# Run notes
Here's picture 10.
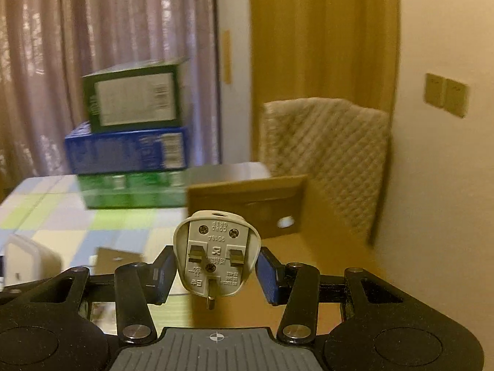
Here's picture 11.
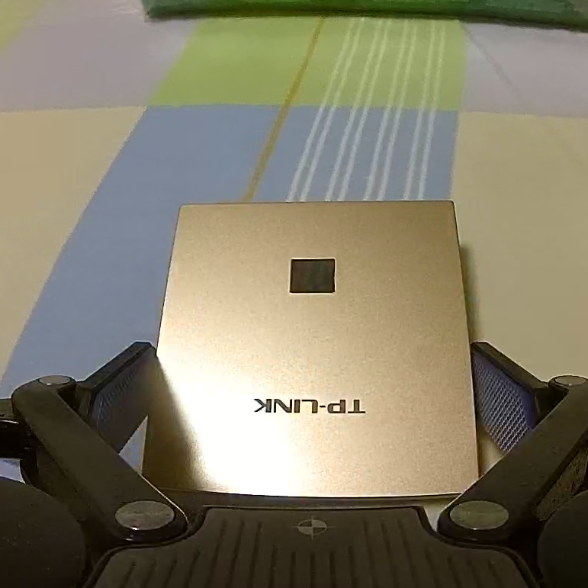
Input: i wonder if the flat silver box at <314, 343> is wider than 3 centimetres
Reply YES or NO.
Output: YES.
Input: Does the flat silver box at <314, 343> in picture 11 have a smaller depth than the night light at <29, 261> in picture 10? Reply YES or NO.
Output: YES.
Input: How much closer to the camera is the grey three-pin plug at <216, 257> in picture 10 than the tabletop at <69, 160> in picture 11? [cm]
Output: 11.5
